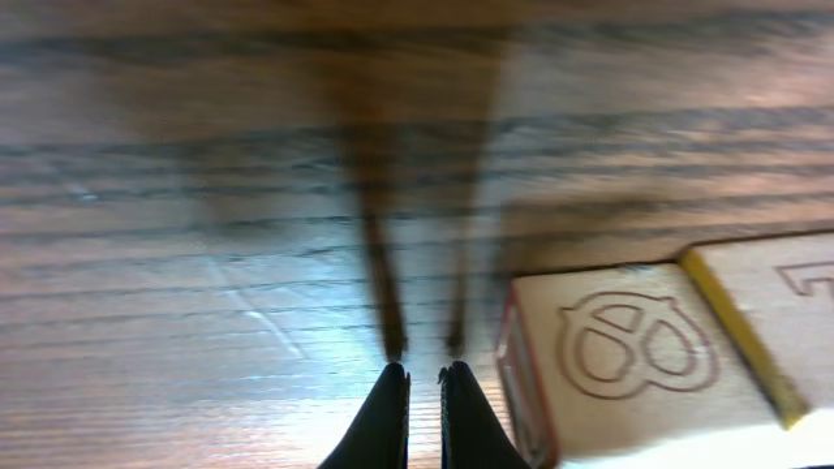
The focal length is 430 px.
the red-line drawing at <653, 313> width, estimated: 2.3 centimetres
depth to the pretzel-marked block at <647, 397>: 6.1 centimetres
